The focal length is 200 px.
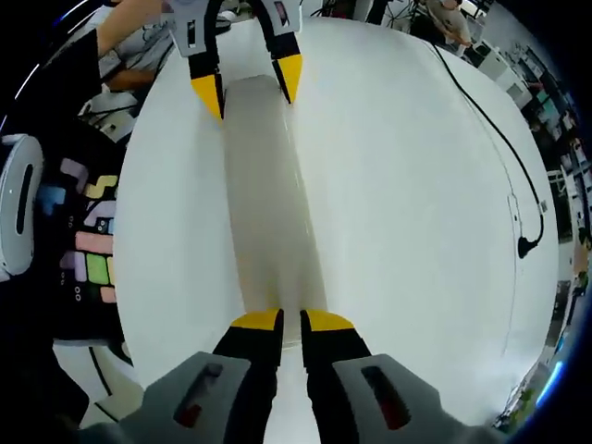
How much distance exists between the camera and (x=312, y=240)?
154 millimetres

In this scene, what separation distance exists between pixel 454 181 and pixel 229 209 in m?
0.244

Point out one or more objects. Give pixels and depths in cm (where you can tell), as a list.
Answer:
- white table [407, 185]: 16.5 cm
- black cable [514, 152]

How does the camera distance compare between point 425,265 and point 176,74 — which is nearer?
point 425,265

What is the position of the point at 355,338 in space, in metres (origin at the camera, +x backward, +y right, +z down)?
(-0.070, 0.027, 0.050)

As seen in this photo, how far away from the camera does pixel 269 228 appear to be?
0.505ft

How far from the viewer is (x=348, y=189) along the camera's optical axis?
16.3 centimetres

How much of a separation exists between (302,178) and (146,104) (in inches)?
10.79

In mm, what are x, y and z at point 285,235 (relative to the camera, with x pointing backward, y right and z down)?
(-153, -6, 11)

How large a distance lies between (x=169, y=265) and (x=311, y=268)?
0.129 meters

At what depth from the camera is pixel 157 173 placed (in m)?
0.170

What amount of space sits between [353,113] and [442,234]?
15.8 cm

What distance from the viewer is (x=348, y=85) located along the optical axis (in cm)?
18.9

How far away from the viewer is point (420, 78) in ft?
0.659

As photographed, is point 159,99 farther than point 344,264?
Yes

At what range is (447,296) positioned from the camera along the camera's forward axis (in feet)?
0.470

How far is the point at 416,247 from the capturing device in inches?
6.04
